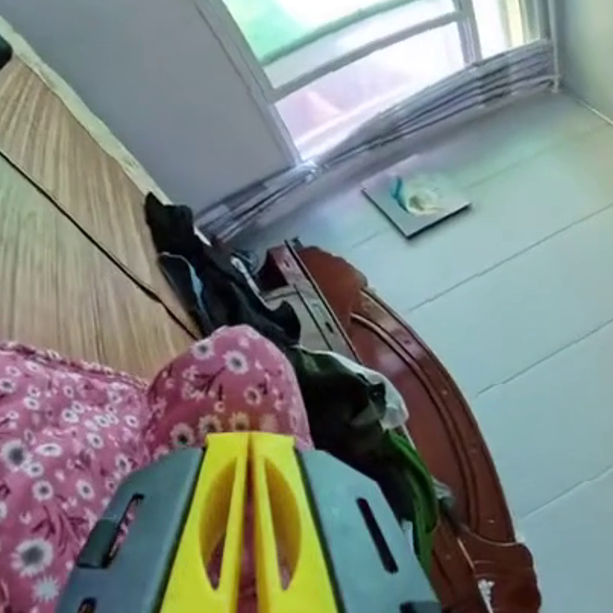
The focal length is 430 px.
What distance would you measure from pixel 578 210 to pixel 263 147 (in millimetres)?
1787

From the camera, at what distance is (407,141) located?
2728 mm

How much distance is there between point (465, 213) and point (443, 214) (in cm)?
12.1

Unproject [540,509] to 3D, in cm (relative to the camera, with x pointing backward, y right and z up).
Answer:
(-154.6, 102.7, -76.5)

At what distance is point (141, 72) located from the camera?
187.3 centimetres

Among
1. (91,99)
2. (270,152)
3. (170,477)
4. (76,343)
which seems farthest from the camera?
(270,152)

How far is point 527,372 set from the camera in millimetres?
1883

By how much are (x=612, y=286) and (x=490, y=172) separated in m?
0.977

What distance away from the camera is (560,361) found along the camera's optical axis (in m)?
1.853

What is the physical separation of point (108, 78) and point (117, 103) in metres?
0.141

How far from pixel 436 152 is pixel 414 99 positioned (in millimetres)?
367

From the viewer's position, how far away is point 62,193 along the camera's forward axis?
66.9 cm

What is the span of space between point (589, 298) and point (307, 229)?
1.650 m

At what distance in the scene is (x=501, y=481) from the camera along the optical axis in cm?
167.1

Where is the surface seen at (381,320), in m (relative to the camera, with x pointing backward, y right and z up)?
(-2.210, 0.381, -0.062)

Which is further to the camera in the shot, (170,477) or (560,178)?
(560,178)

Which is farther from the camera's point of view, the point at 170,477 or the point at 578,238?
the point at 578,238

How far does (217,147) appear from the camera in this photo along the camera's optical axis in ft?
7.741

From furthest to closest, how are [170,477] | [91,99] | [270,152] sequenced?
[270,152], [91,99], [170,477]

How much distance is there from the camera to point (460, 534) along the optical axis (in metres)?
1.475

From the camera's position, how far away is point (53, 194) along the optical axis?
0.629 meters

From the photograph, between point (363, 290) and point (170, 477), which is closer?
point (170, 477)

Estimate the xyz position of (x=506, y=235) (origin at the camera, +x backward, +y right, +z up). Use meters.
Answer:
(-2.289, 1.078, 0.433)
